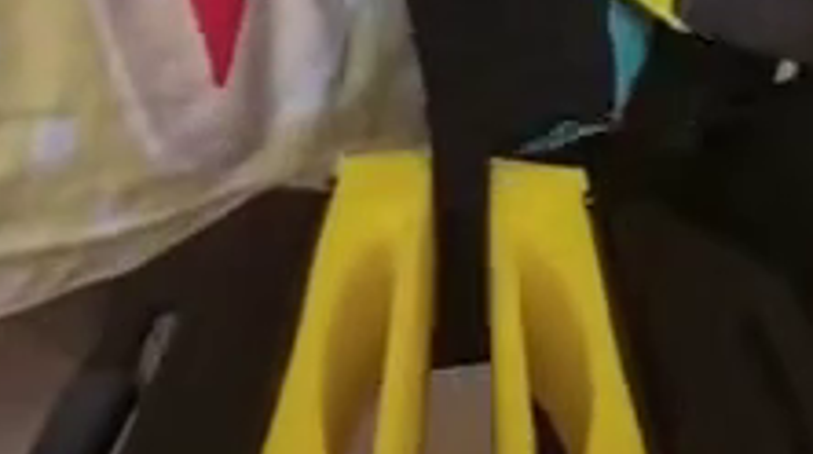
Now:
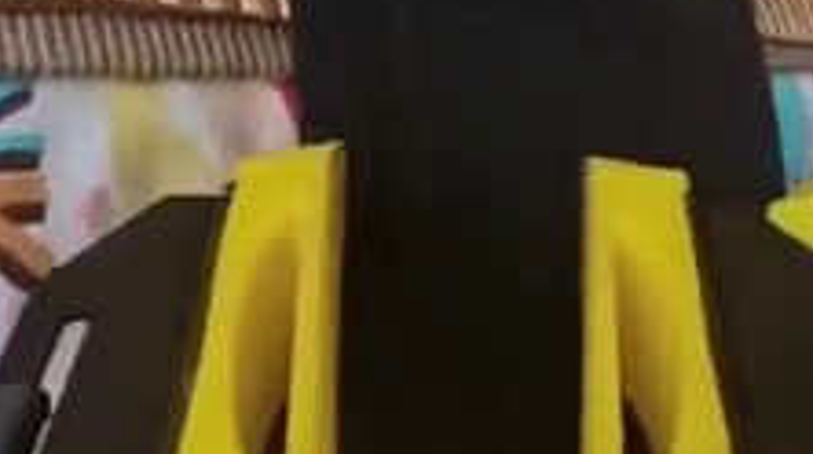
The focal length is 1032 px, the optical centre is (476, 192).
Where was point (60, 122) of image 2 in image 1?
out of view
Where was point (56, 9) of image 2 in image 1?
out of view
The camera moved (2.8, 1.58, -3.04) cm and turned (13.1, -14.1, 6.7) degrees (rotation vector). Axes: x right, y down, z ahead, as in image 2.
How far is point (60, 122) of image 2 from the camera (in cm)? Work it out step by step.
Same point in image 1: out of view, so can't triangulate
Depth ~ 17.5 cm
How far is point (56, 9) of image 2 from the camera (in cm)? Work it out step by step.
Same point in image 1: out of view, so can't triangulate
Depth ~ 17.3 cm
